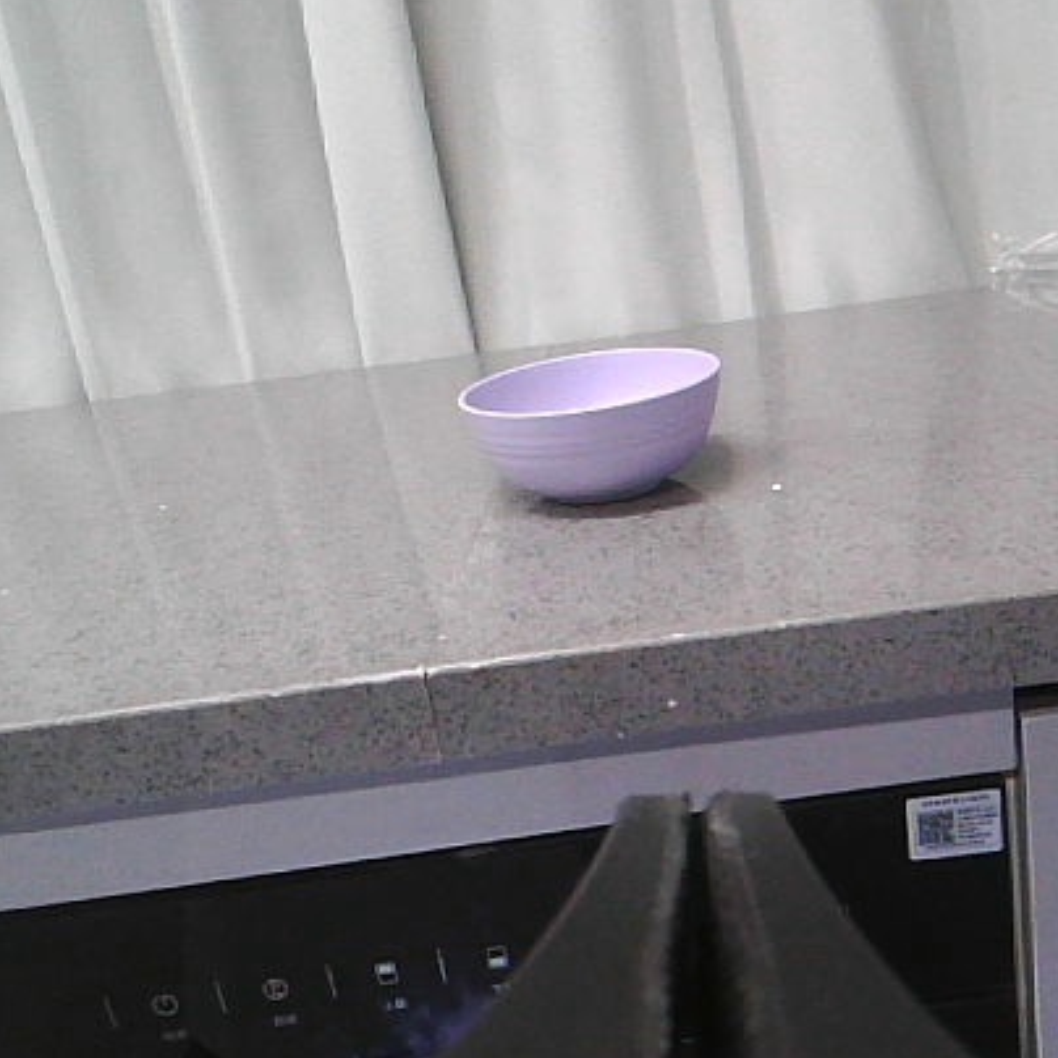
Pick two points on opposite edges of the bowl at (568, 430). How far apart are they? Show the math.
True size ≈ 11.4 cm
Endpoints: (477, 442), (711, 412)
Apparent size = √((711 − 477)² + (442 − 412)²) = 236 px
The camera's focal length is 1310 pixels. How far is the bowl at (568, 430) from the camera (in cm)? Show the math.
Depth = focal length × true size ÷ apparent size = 1310 × 11.4 ÷ 236 = 63.3 cm
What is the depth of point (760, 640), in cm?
49.3
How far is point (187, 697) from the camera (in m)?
0.50
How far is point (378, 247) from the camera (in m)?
1.06
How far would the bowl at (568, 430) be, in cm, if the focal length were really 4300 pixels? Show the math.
Depth = focal length × true size ÷ apparent size = 4300 × 11.4 ÷ 236 = 207.7 cm
